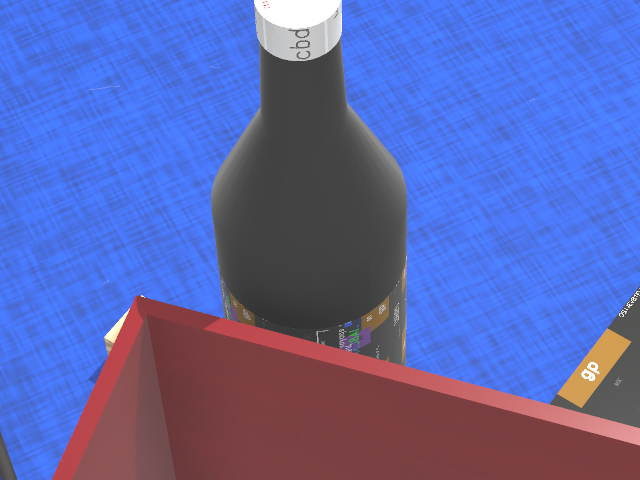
Q: How far from the camera would you say the bottle at <312, 199> is?
A: 0.760 m
Q: Where along the depth axis is pixel <425, 432>, counting from the camera?
A: 0.792 m
Q: I'm trying to tell which is farther from the camera, pixel <238, 415> or pixel <562, 11>.
A: pixel <562, 11>
Q: Checking: how far is pixel <295, 13> from my camera right now?
A: 0.701 m
Q: In terms of distance from the camera, by what margin does pixel <366, 115> exceed pixel <182, 417>?
A: 0.214 m
Q: At what distance from the camera does pixel <164, 246> appear?
A: 1.016 m
Q: Calculate the distance from pixel <425, 432> to the bottle at <312, 199>.
A: 0.104 m
